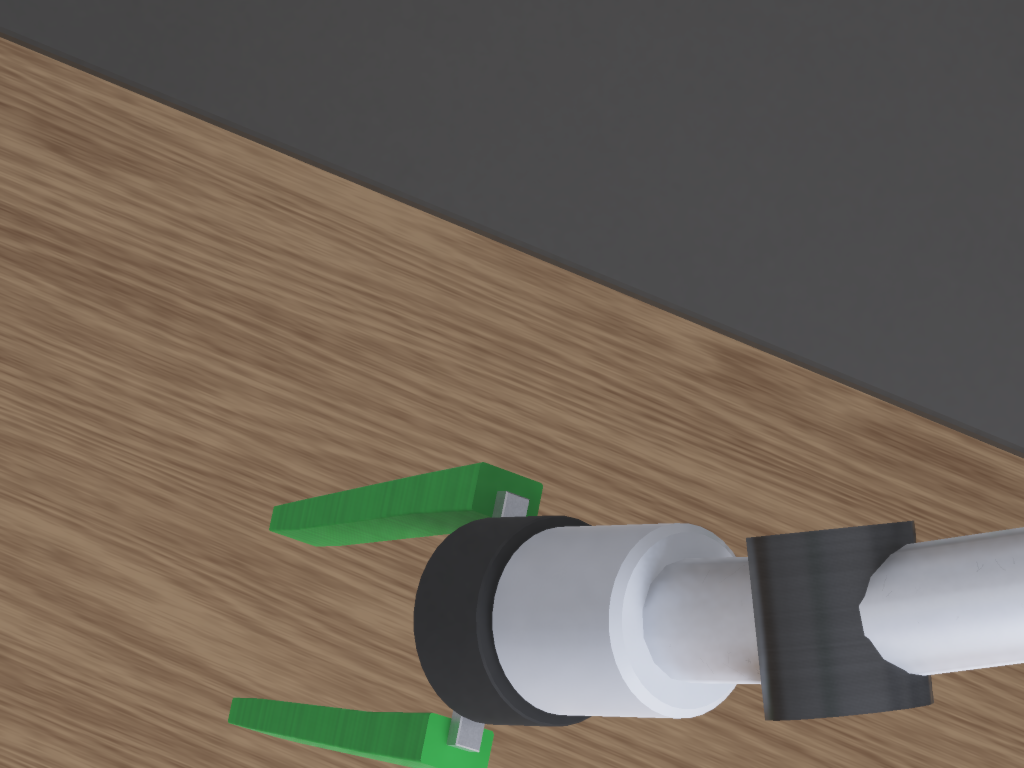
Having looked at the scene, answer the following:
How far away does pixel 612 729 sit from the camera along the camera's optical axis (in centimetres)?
240.0

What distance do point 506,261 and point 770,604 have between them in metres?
1.278

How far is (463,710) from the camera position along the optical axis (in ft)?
4.180

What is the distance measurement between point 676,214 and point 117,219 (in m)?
0.922

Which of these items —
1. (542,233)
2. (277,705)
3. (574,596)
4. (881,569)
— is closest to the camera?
(881,569)

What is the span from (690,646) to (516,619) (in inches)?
2.84

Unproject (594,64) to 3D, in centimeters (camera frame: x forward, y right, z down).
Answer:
(155.5, 3.4, -13.3)

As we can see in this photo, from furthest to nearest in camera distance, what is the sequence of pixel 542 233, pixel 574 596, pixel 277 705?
pixel 542 233 → pixel 277 705 → pixel 574 596

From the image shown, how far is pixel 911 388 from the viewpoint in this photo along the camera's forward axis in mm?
1549

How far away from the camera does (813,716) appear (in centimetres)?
113.7

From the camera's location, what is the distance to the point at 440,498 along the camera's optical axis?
51.71 inches

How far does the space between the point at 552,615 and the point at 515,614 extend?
0.019m

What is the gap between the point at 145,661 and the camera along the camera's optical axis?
2401 millimetres

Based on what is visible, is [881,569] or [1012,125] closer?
[881,569]

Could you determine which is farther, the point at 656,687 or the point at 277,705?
the point at 277,705

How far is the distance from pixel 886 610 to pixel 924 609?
0.013 metres

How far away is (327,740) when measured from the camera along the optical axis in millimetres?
1324

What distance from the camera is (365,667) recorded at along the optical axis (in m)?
2.401

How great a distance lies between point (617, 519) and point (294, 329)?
24.1 cm

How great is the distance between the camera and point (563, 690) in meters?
1.228

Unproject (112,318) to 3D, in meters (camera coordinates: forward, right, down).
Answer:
(2.412, -0.257, -0.042)

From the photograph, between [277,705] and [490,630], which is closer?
[490,630]

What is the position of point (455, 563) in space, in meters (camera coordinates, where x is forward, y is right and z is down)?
(1.262, -0.019, 0.060)
